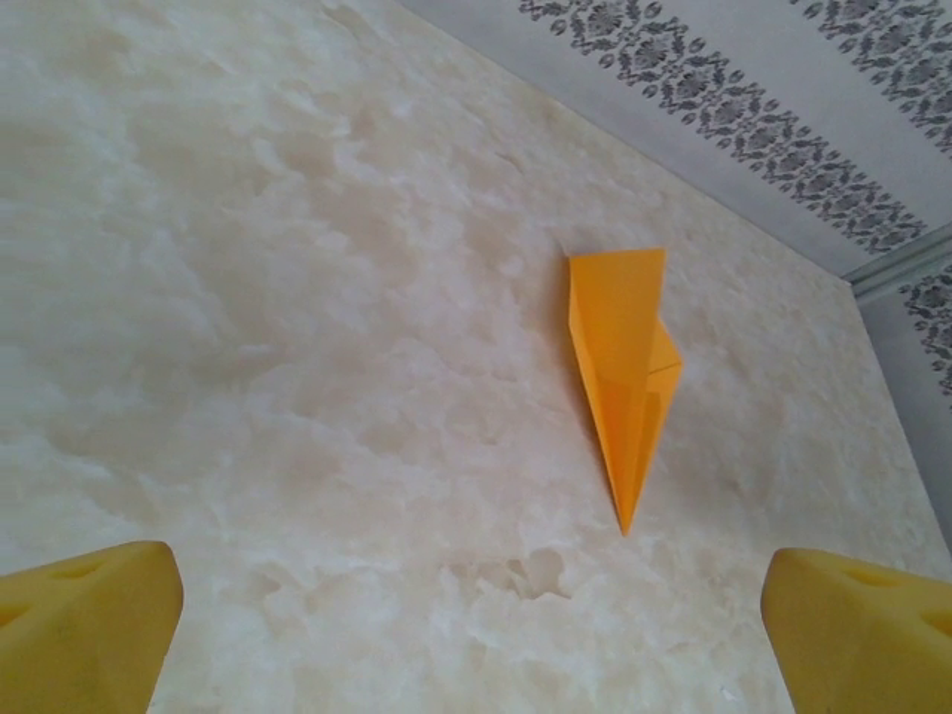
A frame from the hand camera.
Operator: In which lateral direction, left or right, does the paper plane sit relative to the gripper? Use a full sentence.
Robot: The paper plane is positioned to the gripper's right.
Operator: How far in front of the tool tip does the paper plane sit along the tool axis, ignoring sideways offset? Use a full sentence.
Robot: Along where the gripper points, the separation between its tips and the paper plane is 27.4 cm.
